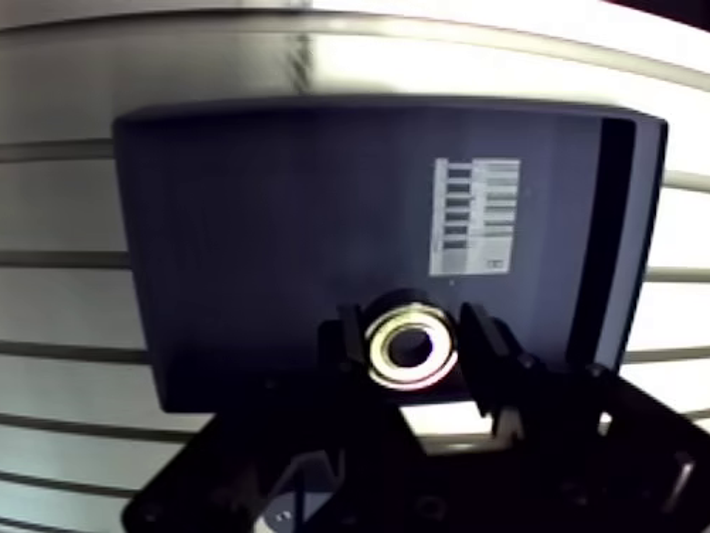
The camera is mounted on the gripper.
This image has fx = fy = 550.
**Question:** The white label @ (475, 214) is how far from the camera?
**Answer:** Approximately 219 mm.

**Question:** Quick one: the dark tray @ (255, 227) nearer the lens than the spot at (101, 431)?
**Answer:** Yes.

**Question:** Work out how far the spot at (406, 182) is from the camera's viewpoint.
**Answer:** Approximately 211 mm.

